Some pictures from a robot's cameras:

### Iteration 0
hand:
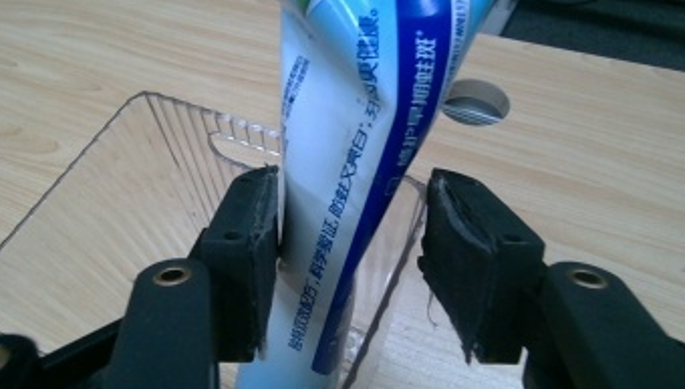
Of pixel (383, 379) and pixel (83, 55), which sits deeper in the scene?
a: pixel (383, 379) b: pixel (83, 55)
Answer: b
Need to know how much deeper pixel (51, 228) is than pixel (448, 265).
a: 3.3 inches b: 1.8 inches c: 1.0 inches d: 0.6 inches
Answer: b
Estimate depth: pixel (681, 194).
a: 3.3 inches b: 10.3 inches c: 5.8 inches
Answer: b
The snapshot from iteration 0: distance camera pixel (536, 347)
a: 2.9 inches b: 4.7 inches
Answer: a
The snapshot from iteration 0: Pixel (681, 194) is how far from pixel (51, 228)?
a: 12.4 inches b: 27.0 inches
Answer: a

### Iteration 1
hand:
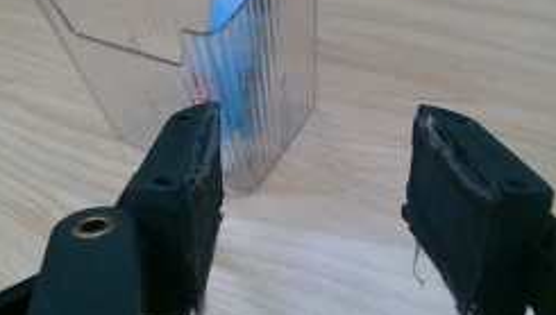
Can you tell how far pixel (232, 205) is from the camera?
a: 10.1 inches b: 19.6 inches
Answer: a
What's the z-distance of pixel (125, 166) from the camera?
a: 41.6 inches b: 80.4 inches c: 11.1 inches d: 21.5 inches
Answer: c
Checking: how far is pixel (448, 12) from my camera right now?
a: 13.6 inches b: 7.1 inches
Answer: a
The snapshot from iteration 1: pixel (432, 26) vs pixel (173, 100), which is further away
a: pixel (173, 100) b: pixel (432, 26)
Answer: b
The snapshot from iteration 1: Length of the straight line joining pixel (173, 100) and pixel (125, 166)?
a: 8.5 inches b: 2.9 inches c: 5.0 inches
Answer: b
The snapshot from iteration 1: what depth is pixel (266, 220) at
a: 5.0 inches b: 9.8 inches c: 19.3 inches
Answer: b
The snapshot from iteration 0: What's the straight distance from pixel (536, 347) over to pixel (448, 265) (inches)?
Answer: 0.9 inches
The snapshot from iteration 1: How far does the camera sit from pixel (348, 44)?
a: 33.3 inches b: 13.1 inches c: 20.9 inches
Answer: b
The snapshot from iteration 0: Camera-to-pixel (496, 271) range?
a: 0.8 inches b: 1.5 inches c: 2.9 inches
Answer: c
